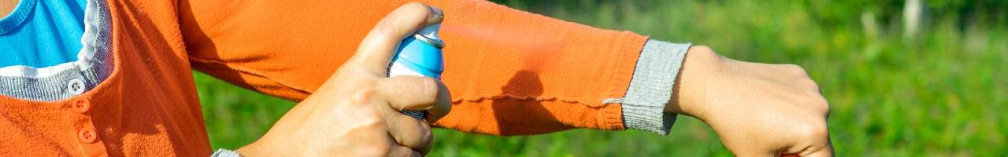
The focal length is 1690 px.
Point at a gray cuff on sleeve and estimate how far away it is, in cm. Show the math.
Position in the image: (652, 86)
Edges: (639, 129), (666, 42)
Span in pixels = sqrt((666 - 639)^2 + (129 - 42)^2) = 91 px
True span: about 6.8 cm
Distance from the camera = focal length * true span / span in pixels = 1690 * 6.8 / 91 = 126.3 cm
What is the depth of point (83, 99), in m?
1.170
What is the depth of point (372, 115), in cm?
117.7
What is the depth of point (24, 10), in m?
1.177
